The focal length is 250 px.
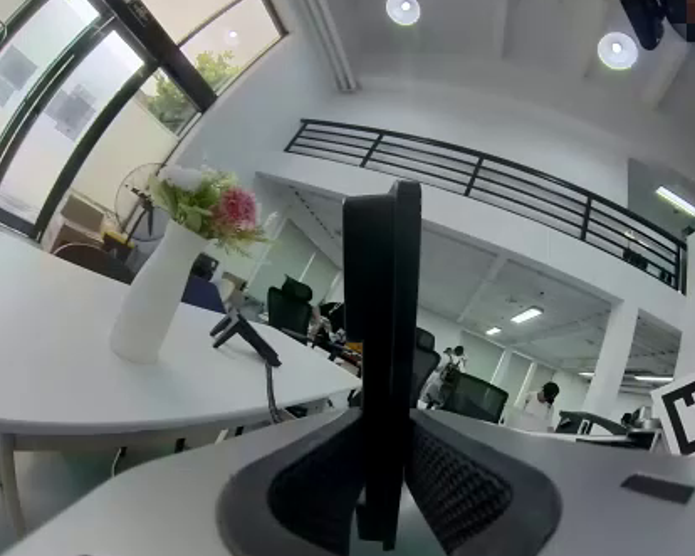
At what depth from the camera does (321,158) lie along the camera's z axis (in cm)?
352.1

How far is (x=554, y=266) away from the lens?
214.7cm

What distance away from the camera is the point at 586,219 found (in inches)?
88.46

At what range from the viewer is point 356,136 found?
12.002ft

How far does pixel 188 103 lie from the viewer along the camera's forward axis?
2.791m

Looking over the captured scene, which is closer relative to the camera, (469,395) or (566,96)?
(469,395)

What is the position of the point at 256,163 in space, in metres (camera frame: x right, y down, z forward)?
(-1.479, -1.804, 3.820)

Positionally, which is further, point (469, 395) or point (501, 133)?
point (501, 133)

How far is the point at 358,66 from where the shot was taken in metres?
3.974

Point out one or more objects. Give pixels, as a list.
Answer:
- handset (381, 345)

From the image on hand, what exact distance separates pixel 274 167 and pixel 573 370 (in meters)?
7.918

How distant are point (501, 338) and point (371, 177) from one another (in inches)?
190.18

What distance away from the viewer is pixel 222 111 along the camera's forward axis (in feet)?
9.986

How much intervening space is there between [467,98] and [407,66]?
1301 mm

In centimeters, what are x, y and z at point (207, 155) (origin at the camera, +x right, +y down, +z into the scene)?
(-194.1, -166.0, 314.0)

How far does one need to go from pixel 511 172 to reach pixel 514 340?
13.697 ft

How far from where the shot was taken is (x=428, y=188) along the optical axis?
280.7cm

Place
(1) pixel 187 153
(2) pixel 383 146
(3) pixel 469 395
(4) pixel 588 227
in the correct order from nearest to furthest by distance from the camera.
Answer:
(3) pixel 469 395 < (4) pixel 588 227 < (1) pixel 187 153 < (2) pixel 383 146
